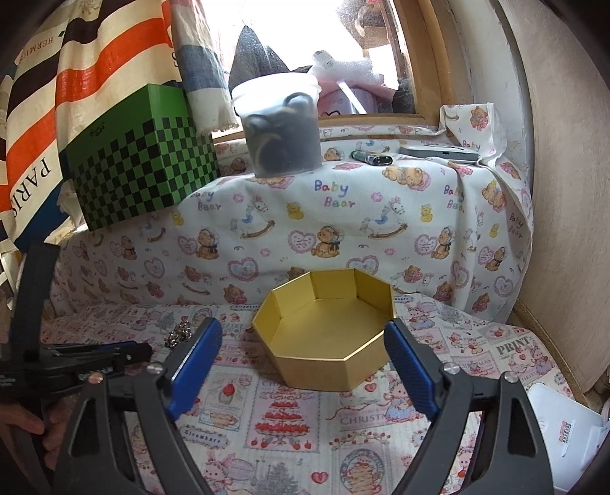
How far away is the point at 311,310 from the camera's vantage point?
0.253 m

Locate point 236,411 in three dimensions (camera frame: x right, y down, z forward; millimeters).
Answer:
(-53, 124, 151)

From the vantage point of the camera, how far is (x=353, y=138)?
28.3cm

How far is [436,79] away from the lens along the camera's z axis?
9.97 inches

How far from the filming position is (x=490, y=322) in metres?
0.201

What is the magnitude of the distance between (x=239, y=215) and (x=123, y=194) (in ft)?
0.466

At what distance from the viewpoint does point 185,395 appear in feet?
0.215

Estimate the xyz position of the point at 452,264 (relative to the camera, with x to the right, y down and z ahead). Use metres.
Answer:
(0.177, 0.009, 0.238)

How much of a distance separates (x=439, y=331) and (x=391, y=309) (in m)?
0.066

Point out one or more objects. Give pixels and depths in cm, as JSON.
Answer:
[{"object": "bear-print cloth", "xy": [343, 229], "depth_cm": 22.6}, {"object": "gold hexagonal box", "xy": [328, 335], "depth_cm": 21.3}, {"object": "green checkered box", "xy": [141, 168], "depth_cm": 18.1}, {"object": "lidded plastic tub", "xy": [280, 126], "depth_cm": 19.8}]

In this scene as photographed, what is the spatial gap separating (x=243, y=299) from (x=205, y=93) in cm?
25.4

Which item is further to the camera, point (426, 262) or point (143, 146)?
point (426, 262)

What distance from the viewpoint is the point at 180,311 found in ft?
0.905

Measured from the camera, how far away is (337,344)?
200 millimetres

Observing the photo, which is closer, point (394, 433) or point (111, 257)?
point (394, 433)

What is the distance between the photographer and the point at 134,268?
0.885ft

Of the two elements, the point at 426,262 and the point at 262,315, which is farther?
the point at 426,262

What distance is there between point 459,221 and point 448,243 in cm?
3.0
